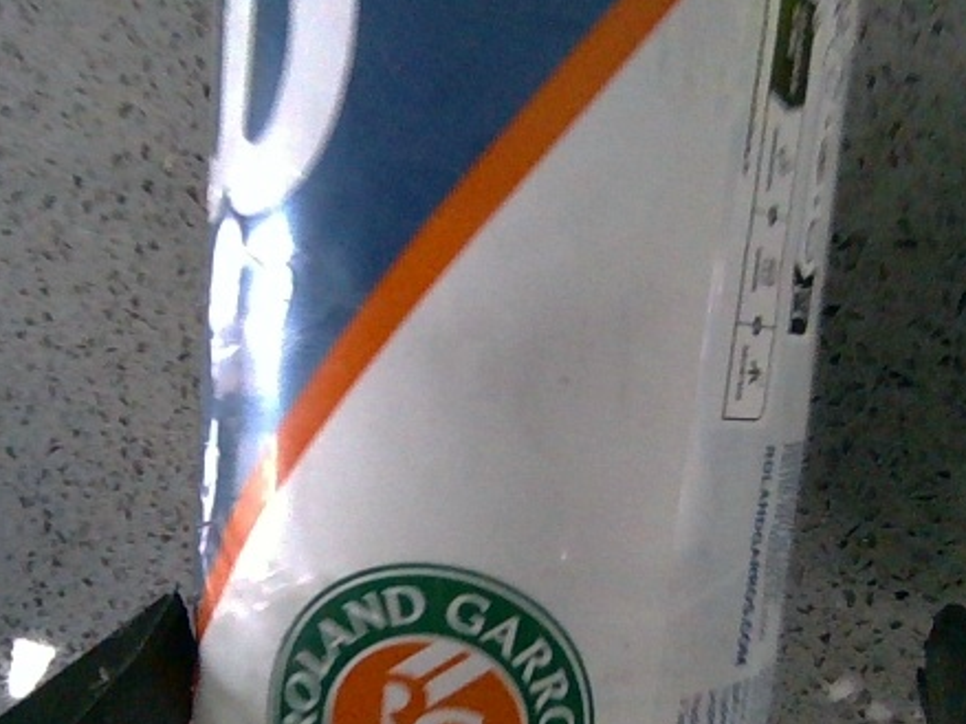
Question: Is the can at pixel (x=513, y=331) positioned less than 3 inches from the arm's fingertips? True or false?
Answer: true

